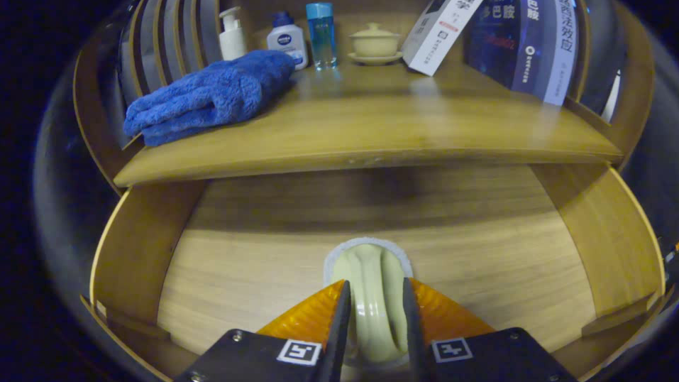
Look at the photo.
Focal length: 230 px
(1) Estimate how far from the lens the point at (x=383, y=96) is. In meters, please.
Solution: Maybe 0.192 m.
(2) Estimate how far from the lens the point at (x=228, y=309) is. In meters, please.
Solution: Maybe 0.182 m.
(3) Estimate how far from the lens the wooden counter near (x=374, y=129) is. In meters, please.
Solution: Maybe 0.144 m.
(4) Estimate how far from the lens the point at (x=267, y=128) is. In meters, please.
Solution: Maybe 0.166 m.
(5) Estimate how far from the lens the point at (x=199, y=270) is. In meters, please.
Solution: Maybe 0.221 m.
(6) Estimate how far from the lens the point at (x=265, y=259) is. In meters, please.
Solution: Maybe 0.219 m.
